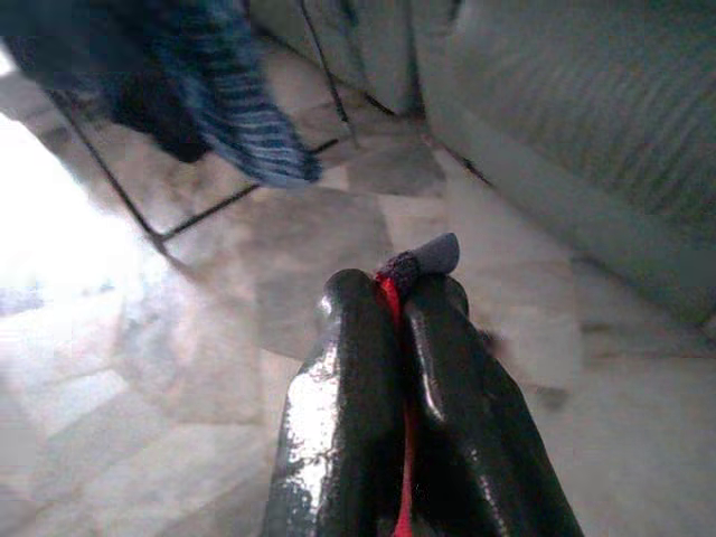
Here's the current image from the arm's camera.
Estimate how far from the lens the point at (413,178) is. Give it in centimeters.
98.2cm.

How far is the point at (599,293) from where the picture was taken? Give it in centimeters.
81.1cm.

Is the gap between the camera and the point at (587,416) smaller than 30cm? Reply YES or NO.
NO.

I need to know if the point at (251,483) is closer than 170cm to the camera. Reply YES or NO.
YES.

